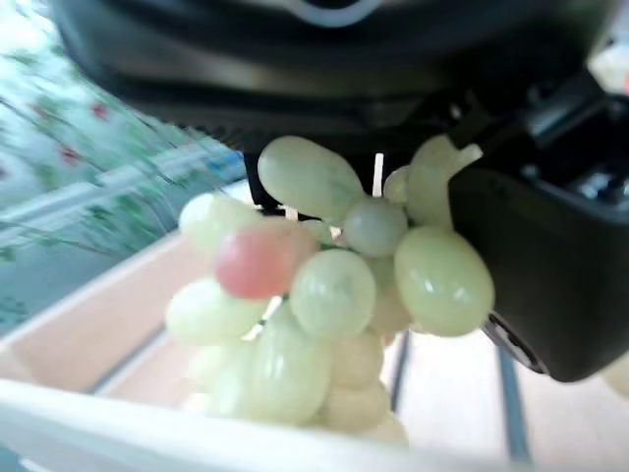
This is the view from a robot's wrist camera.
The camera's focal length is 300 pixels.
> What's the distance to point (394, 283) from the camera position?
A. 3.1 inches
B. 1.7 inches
A.
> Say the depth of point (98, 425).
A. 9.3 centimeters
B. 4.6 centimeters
A.
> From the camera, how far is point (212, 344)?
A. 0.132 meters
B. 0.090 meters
B.
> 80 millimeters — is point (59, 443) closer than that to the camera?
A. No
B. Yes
A.
